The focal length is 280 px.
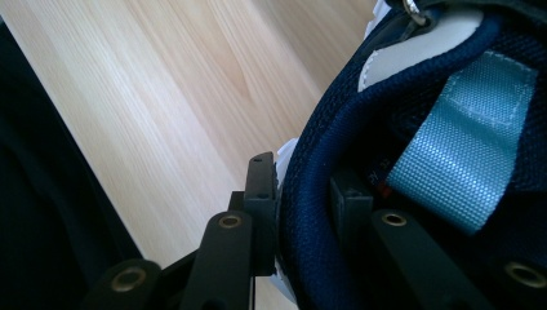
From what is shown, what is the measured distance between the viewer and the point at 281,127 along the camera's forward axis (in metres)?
0.195

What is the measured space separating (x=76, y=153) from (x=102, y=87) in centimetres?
5.1

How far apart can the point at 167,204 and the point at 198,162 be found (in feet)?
0.119

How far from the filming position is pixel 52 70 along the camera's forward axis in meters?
0.203

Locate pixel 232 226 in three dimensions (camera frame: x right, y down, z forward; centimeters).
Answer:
(-1.0, 1.8, 7.0)

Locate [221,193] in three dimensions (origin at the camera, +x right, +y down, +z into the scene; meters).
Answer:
(-0.035, 0.026, 0.193)

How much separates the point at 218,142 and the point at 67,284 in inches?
5.69

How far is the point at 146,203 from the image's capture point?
19.4cm

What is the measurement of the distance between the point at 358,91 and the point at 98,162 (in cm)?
19.2

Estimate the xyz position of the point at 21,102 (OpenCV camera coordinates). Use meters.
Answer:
(-0.184, -0.039, 0.204)

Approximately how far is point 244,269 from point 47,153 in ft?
0.697

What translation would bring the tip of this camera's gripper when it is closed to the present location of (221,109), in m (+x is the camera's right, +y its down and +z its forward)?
(-0.045, -0.041, 0.085)

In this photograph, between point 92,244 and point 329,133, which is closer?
point 329,133

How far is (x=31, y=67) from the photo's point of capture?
0.207 metres

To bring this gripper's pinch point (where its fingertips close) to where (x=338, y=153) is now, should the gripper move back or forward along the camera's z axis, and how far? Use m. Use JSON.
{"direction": "back", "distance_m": 0.031}

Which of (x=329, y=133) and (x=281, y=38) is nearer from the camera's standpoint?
(x=329, y=133)

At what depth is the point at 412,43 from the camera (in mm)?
75

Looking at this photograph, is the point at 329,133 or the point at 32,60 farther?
the point at 32,60

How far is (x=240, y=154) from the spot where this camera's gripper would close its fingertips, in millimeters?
88

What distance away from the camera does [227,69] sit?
0.199 metres

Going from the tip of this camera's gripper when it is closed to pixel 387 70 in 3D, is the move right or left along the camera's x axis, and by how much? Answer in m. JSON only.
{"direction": "right", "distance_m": 0.021}

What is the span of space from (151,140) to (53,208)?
0.280ft

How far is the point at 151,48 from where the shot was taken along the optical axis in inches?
7.95

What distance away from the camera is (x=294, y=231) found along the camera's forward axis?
0.077 m

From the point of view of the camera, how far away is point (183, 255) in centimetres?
19.1
